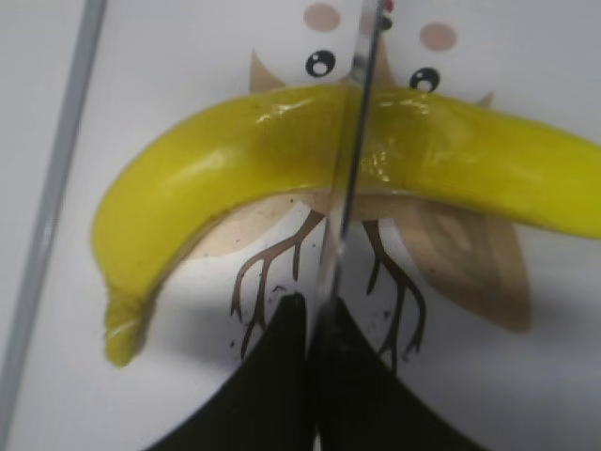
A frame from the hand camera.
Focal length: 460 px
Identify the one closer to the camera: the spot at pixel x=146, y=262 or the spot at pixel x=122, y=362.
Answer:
The spot at pixel x=146, y=262.
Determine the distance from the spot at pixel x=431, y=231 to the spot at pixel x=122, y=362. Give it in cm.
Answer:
11.4 centimetres.
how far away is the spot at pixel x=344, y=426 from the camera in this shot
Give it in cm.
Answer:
6.7 centimetres.
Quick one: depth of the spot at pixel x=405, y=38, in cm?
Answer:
16.1 centimetres.
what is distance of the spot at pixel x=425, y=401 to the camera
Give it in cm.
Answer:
16.0 centimetres.
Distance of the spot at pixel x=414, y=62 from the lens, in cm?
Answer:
16.2 centimetres.
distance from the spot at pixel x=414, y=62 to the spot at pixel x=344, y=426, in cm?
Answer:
13.0 centimetres.
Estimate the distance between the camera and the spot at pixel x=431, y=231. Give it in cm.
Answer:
15.9 centimetres.
